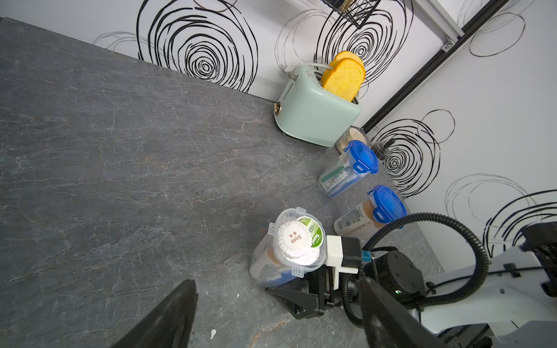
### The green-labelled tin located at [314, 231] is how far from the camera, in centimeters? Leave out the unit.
26.2

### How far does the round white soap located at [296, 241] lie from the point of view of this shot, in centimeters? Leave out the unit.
25.0

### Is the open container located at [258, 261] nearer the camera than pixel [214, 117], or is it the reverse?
open container located at [258, 261]

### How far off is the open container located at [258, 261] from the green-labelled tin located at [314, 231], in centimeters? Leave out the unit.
10.3

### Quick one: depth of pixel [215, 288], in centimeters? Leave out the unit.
30.6

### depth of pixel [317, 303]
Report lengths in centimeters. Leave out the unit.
27.9

